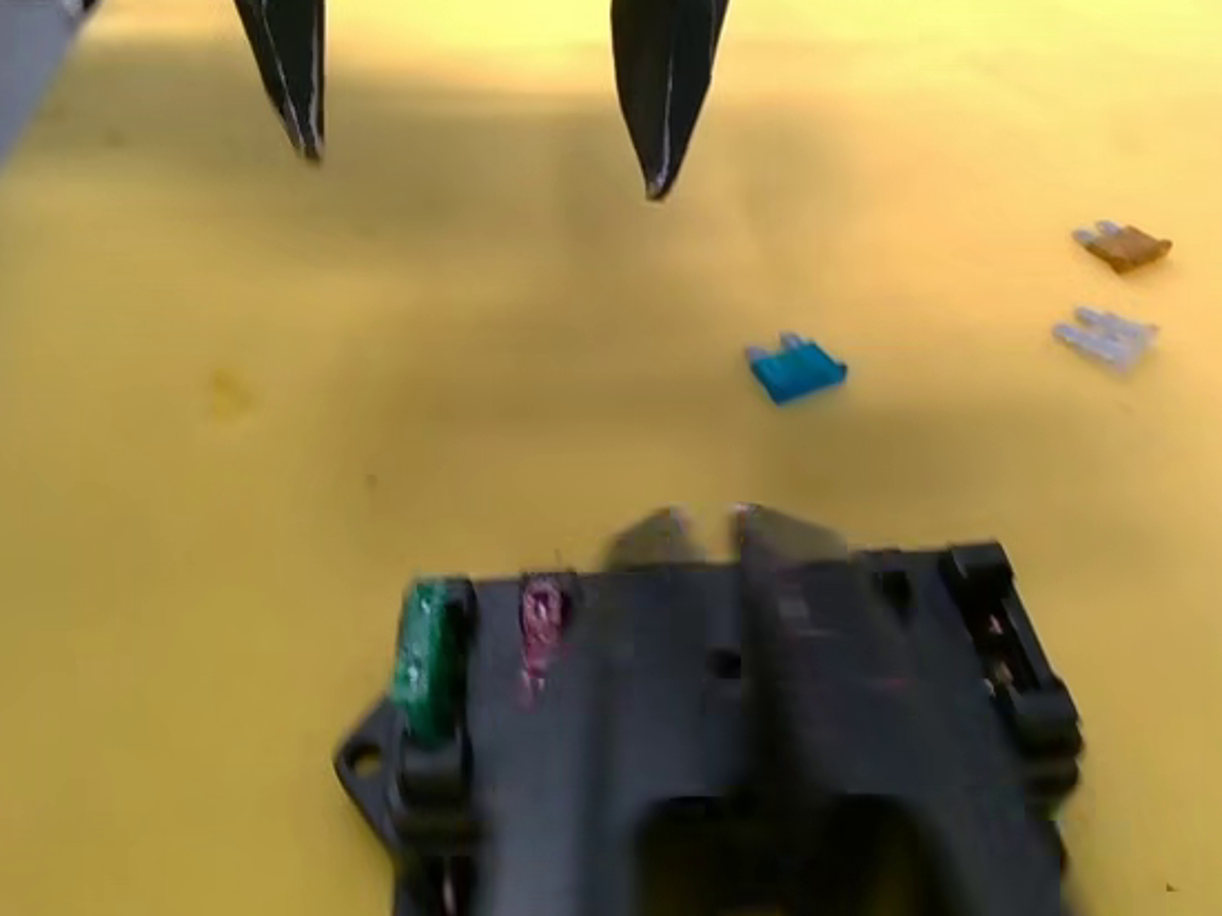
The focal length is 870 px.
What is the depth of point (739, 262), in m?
0.22
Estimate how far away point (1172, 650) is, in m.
0.15
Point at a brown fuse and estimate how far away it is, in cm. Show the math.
Pixel: (1118, 245)
Opposite edges: (1077, 231), (1156, 261)
Apparent size = sqrt((1156 - 1077)**2 + (261 - 231)**2) = 85 px
True size ~ 2.1 cm
Depth = focal length * true size / apparent size = 870 * 2.1 / 85 = 21.5 cm
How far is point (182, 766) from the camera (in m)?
0.13
